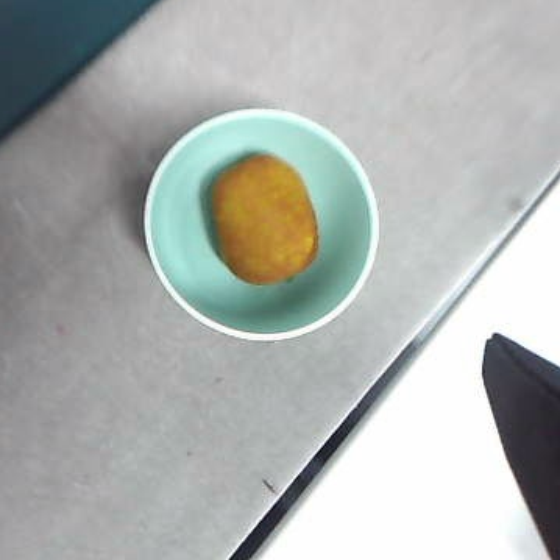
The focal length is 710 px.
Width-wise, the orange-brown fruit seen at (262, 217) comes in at 5.4 centimeters.
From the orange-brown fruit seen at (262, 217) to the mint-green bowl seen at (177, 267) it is 5.9 centimeters.
